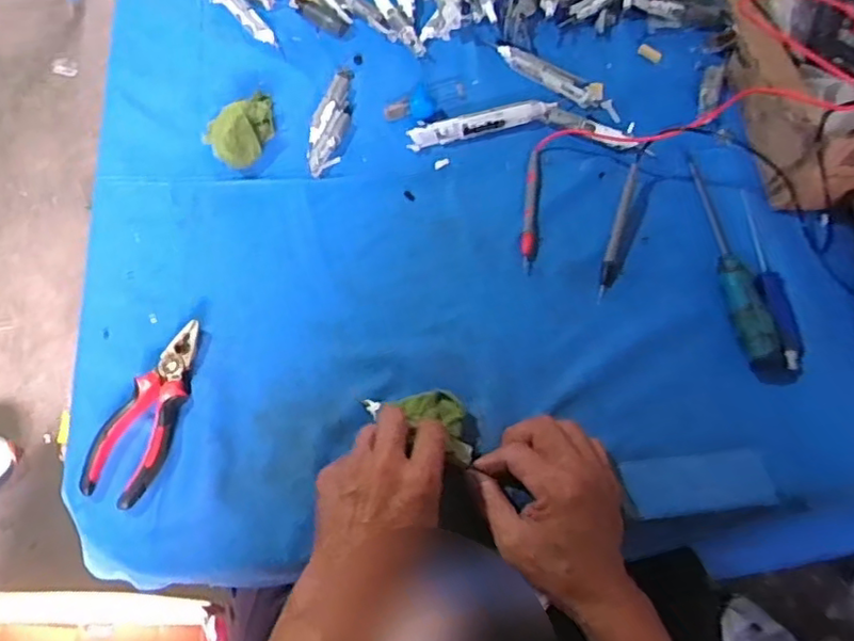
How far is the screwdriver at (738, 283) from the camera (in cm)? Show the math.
Edges: (690, 155), (767, 383)
True size across the view ≈ 21.3 cm
Size in the image = √((767 - 690)² + (383 - 155)²) = 241 px
Focal length ≈ 670 px
Distance = focal length × true size / size in the image = 670 × 21.3 / 241 = 59.2 cm
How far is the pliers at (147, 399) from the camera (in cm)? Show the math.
Edges: (191, 319), (91, 495)
True size across the view ≈ 16.7 cm
Size in the image = √((191 - 91)² + (495 - 319)²) = 202 px
Distance = focal length × true size / size in the image = 670 × 16.7 / 202 = 55.4 cm
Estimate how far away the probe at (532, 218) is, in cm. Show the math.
Edges: (533, 150), (529, 271)
True size across the view ≈ 11.7 cm
Size in the image = √((533 - 529)² + (271 - 150)²) = 121 px
Distance = focal length × true size / size in the image = 670 × 11.7 / 121 = 64.8 cm
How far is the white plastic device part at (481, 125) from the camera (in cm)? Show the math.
Edges: (409, 139), (556, 106)
True size across the view ≈ 15.6 cm
Size in the image = √((556 - 409)² + (139 - 106)²) = 151 px
Distance = focal length × true size / size in the image = 670 × 15.6 / 151 = 69.2 cm
